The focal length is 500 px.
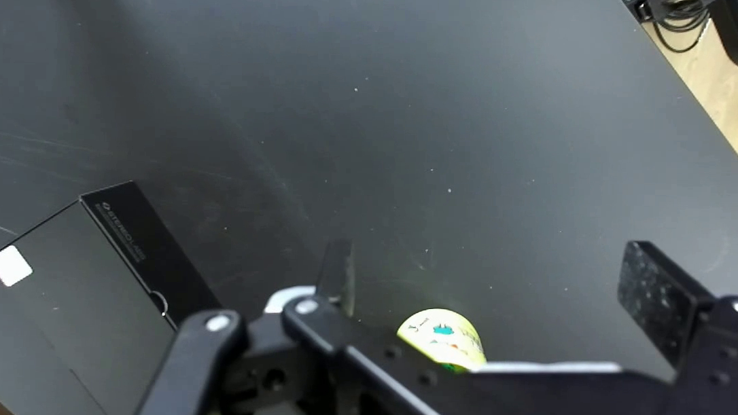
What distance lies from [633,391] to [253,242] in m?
0.414

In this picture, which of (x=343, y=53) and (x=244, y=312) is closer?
(x=343, y=53)

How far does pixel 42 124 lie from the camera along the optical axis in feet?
1.523

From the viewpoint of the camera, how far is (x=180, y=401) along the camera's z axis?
0.087 metres

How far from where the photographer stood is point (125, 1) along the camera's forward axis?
0.437m

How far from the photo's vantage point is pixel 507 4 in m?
0.410

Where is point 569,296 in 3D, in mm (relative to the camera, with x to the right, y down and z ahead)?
(188, 84, 459)

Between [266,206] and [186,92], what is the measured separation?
4.77 inches

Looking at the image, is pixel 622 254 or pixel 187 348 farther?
pixel 622 254

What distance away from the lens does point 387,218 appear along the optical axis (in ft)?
1.500

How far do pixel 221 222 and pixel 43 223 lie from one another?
13.5cm

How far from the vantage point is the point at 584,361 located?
0.471 metres

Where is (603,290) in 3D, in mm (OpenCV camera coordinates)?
(219, 77, 454)

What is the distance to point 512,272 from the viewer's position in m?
0.458

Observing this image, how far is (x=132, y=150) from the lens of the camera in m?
0.463

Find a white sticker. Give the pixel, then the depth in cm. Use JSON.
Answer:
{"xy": [10, 266], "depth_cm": 40.9}

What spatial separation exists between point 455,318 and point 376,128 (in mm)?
189

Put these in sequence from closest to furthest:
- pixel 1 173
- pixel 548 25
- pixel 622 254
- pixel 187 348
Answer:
pixel 187 348, pixel 548 25, pixel 622 254, pixel 1 173
